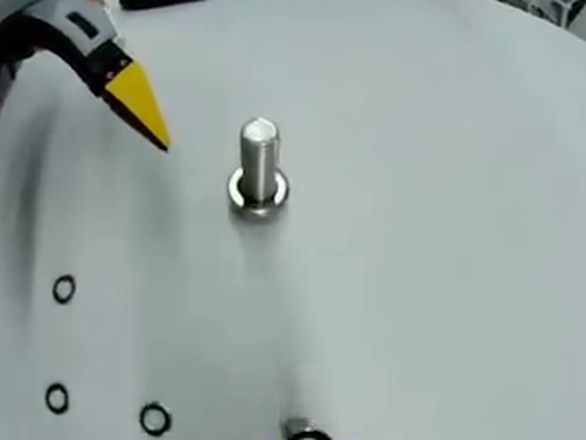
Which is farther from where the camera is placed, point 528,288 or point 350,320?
point 528,288

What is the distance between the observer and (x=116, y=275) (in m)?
0.191

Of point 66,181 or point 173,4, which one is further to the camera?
point 173,4

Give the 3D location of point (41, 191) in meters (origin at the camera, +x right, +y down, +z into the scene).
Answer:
(-0.184, -0.031, 0.215)

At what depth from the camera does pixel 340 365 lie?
179 mm

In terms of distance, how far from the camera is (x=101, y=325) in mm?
177

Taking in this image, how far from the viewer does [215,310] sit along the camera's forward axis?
0.187 metres

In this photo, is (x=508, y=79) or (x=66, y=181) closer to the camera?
(x=66, y=181)

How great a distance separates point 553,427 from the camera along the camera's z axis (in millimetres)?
166

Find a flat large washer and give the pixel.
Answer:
[260, 189]

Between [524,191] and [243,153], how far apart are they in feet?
0.758

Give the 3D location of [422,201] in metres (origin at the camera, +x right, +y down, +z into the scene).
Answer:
(0.088, -0.015, 0.233)

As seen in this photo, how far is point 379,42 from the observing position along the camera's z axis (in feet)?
1.048

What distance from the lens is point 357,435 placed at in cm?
16.1

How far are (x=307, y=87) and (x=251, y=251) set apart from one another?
148 mm

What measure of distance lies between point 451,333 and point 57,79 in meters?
0.395

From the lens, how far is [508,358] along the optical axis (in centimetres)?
18.7

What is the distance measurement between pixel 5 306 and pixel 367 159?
26.9 cm
